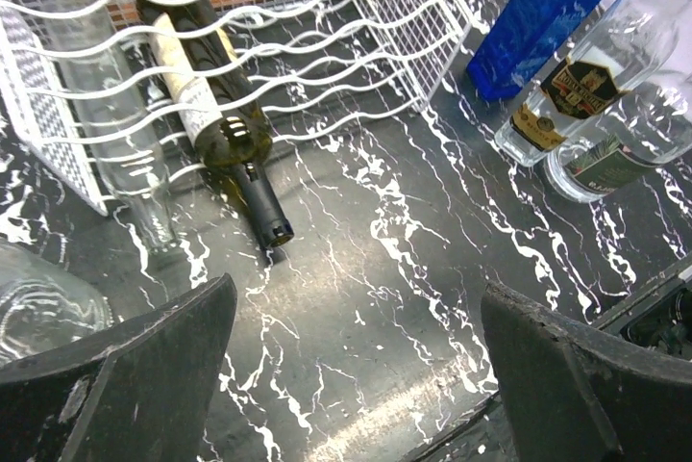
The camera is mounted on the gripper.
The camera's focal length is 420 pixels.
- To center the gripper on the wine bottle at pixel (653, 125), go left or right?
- Right
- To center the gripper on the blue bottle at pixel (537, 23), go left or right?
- Right
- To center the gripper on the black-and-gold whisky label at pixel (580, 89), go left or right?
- Right
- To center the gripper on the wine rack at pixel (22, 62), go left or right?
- Left
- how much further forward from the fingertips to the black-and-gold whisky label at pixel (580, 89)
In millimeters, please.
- Roughly 283 mm
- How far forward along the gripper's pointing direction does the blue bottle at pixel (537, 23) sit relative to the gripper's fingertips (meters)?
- Roughly 0.365 m
